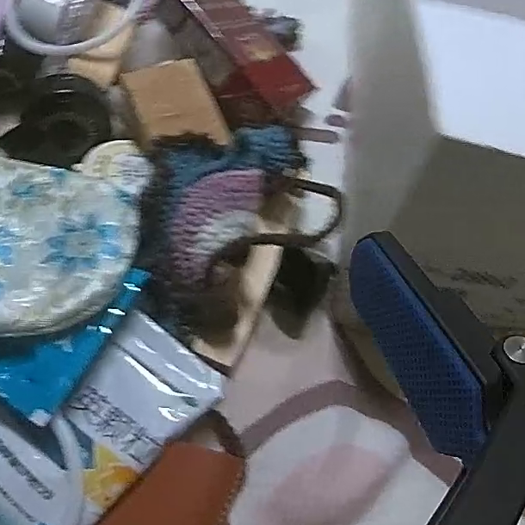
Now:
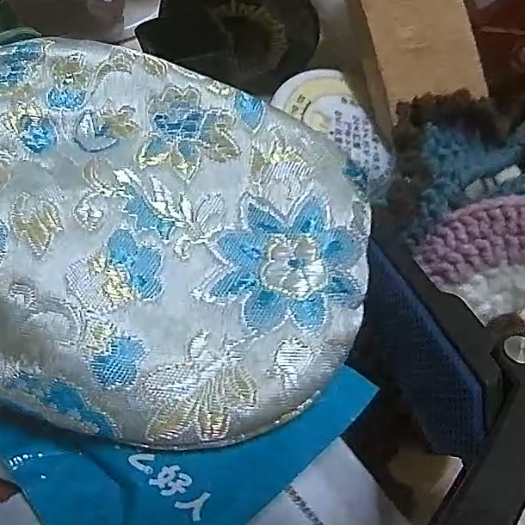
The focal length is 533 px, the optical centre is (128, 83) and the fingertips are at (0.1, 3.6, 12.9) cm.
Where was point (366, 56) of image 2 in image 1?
[139, 124]
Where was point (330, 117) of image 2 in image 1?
[120, 163]
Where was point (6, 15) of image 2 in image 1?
out of view
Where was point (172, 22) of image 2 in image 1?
[25, 128]
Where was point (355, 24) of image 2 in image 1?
[130, 108]
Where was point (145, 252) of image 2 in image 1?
[6, 248]
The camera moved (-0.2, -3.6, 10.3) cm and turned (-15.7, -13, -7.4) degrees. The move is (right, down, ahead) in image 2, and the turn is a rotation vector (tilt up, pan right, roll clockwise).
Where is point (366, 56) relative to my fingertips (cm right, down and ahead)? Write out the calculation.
In image 1: (139, 124)
Lens distortion: too large to triangulate
Estimated depth ≈ 13.6 cm
Right of the camera ≈ 6.5 cm
Down from the camera ≈ -0.8 cm
From the fingertips = (right, down, depth) - fingertips = (6.5, -0.8, 13.6) - (0.1, 3.6, 12.9) = (6.4, -4.4, 0.7) cm
Would the fingertips close on that exact spot? no
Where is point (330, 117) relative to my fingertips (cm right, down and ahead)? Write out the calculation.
In image 1: (120, 163)
Lens distortion: large, but it has little effect on this depth
With the camera's turn undone = (120, 163) rotated by (15.7, 13, 7.4) degrees = (242, 22)
Disparity in y = 22 - 117 = -95 px
Pixels from centre = 22 - 83 = -61 px
Depth = (focal length · move down - pixels from centre · move ahead) / disparity = (533 · (-3.6) - (-61) · 10.3) / (-95) = (-1918.8 - (-628.3)) / (-95) = -1290.5 / (-95) = 13.6 cm
Right of the camera ≈ 5.4 cm
Down from the camera ≈ 0.9 cm
From the fingertips = (right, down, depth) - fingertips = (5.4, 0.9, 13.6) - (0.1, 3.6, 12.9) = (5.3, -2.7, 0.7) cm
Would the fingertips close on that exact spot? no
